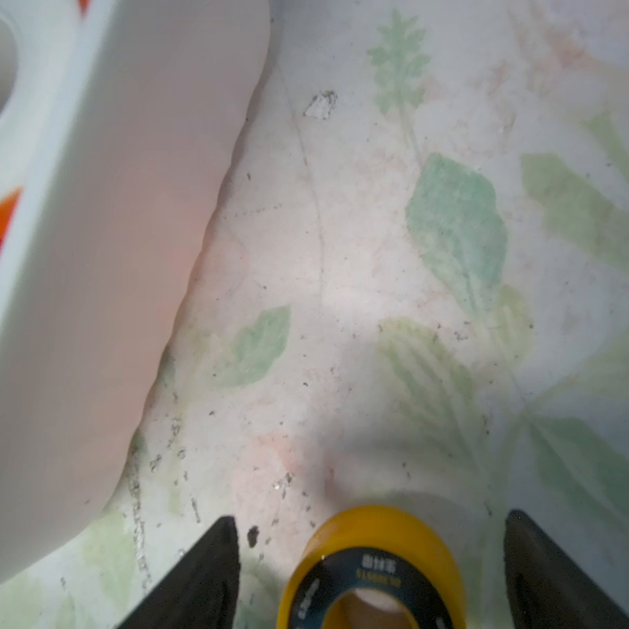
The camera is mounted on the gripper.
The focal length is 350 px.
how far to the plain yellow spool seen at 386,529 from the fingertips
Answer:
0.008 m
